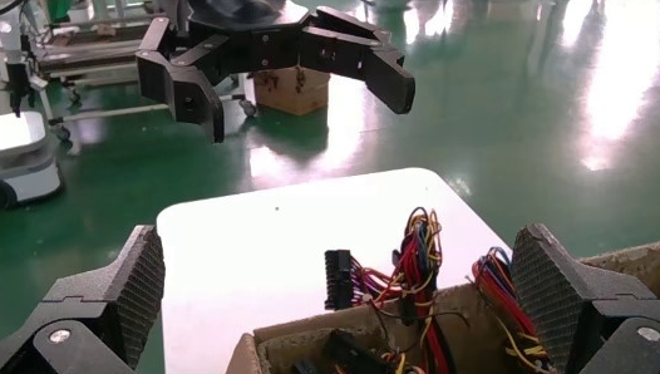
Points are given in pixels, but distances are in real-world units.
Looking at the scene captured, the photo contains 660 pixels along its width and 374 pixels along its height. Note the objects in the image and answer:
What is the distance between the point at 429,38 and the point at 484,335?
13.908 ft

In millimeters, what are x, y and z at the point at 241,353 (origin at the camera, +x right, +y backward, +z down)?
(-65, -389, 121)

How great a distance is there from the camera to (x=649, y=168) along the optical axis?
8.757 ft

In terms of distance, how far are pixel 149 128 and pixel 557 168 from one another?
7.160ft

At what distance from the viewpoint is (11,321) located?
180.1cm

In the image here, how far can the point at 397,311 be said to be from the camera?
1.372 feet

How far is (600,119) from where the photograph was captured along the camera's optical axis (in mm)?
3115

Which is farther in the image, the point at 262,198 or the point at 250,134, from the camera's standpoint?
the point at 250,134

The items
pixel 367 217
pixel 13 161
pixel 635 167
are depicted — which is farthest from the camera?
pixel 635 167

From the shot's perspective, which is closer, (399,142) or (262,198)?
(262,198)

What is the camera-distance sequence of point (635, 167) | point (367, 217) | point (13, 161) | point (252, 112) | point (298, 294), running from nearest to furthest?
point (298, 294)
point (367, 217)
point (13, 161)
point (635, 167)
point (252, 112)

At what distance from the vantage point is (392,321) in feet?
1.382

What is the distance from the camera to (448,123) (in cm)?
310.3

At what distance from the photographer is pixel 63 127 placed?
3.104 m

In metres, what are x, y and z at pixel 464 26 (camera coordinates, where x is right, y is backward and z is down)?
(1.113, -4.678, -1.326)

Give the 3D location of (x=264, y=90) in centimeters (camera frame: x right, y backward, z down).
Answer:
(-40.1, -330.5, -57.5)

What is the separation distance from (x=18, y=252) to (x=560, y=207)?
227.3cm

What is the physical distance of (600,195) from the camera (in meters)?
2.475

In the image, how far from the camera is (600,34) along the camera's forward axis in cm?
441.1

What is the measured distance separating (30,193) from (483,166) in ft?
6.962

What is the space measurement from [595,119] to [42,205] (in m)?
2.903

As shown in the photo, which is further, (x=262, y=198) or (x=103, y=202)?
(x=103, y=202)

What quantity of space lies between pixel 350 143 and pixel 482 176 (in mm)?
699
